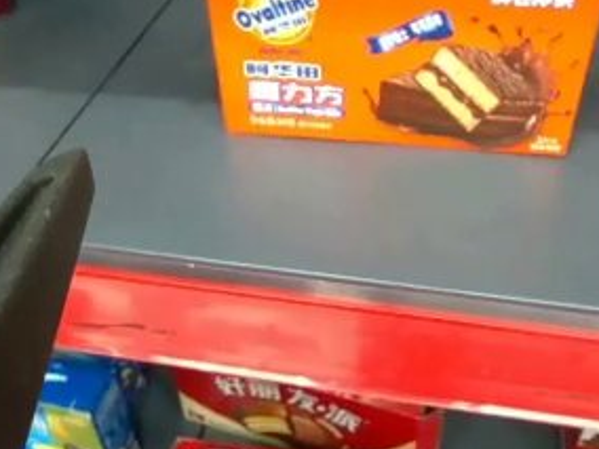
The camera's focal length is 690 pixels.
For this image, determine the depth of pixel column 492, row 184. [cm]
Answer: around 33.7 cm
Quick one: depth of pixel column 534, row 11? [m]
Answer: around 0.305 m
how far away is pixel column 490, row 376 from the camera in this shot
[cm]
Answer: around 27.9 cm
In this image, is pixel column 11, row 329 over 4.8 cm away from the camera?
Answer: yes
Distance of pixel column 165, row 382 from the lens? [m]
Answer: around 0.705 m
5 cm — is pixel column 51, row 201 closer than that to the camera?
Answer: no
